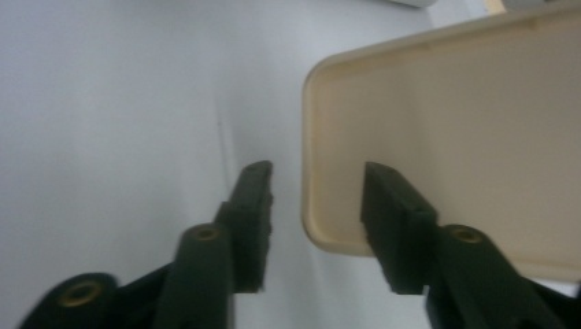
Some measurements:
In the real scene, the case at (439,137) and the surface at (492,180) are separated by 1.9 centimeters, point to point.
The surface at (258,263) is at a depth of 7.7 centimeters.
The distance between the lens and the surface at (410,126) is 9.7 centimeters.
Judging by eye, the case at (439,137) is 9.3 centimeters from the camera.
Between the surface at (22,158) and the surface at (432,184), the object deeper in the scene is the surface at (22,158).
From the viewpoint of this photo, the surface at (492,180) is 8.7 centimeters away.
Measured in 3D, the distance from the surface at (555,170) to the surface at (432,184) is 3.1 centimeters.
